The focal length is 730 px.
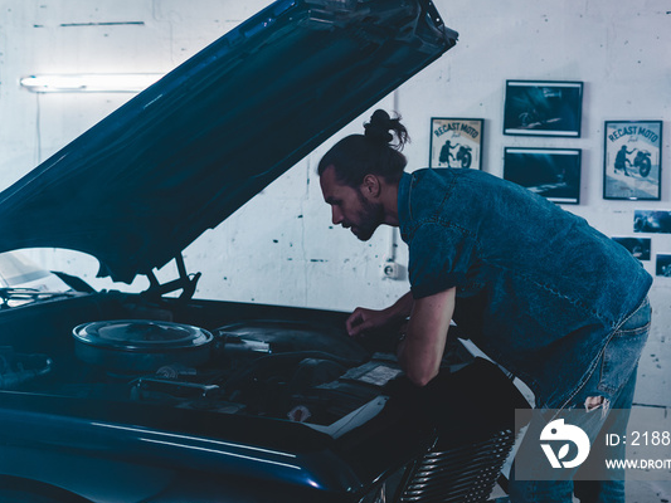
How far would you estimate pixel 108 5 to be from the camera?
399cm

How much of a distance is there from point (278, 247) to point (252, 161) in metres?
1.58

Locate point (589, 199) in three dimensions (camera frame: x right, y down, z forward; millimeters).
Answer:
(1233, -253, 3573)

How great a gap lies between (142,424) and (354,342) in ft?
3.61

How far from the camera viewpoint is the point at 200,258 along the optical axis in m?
3.97

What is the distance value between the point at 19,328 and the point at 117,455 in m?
0.99

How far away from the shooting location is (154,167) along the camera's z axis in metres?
2.02

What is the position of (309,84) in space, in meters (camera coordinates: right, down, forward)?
(-0.07, -0.45, 1.96)

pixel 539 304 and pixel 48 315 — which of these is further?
pixel 48 315

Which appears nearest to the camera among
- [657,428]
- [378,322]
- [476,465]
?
[476,465]

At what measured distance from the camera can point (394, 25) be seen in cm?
177

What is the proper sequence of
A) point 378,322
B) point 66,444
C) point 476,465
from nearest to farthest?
1. point 66,444
2. point 476,465
3. point 378,322

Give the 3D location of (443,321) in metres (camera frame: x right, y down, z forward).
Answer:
(0.23, 0.15, 1.57)

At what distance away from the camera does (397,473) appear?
1.58m

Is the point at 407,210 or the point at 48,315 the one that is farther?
the point at 48,315

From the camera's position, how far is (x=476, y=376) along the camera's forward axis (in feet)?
6.54

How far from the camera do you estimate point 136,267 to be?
8.10ft

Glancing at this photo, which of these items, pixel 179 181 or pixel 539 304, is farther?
pixel 179 181

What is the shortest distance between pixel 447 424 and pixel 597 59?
2.45m

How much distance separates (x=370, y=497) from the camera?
1.45 m

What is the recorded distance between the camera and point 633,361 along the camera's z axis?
1.73 m

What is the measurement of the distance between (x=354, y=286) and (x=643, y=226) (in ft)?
4.70

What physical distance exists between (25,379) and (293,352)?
73 cm
